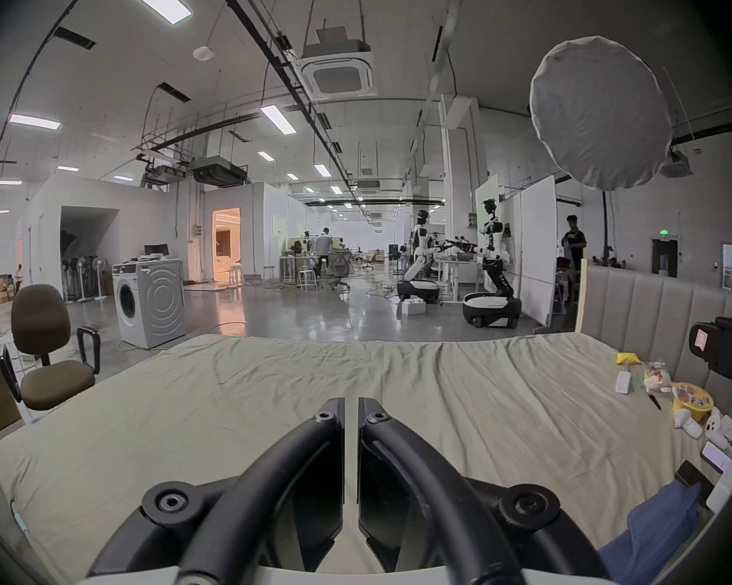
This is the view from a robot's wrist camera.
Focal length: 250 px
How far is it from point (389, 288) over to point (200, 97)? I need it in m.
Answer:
6.16m
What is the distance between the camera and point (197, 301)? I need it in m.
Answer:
4.32m
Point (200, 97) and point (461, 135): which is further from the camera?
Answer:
Point (461, 135)
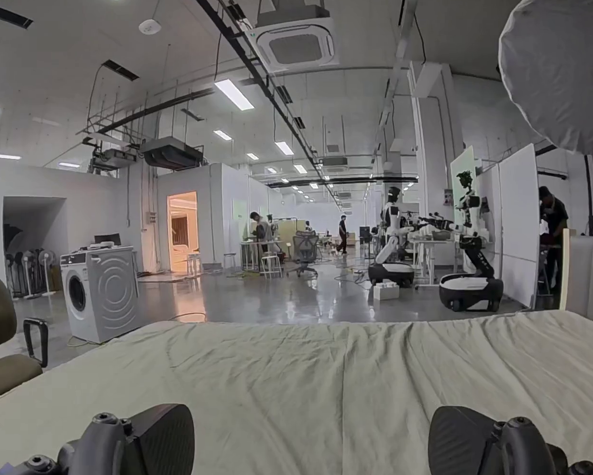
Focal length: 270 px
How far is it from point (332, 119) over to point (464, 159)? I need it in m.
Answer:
4.66m
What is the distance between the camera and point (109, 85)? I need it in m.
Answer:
5.03m
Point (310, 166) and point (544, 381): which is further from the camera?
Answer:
Point (310, 166)
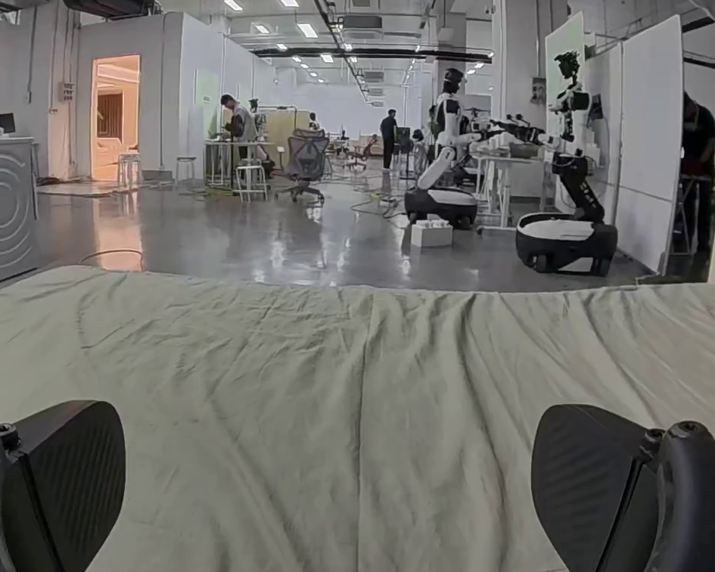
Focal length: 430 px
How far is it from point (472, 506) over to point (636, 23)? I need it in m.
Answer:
8.48m
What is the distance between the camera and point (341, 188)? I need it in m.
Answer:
6.03m
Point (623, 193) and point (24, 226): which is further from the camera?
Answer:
Point (623, 193)
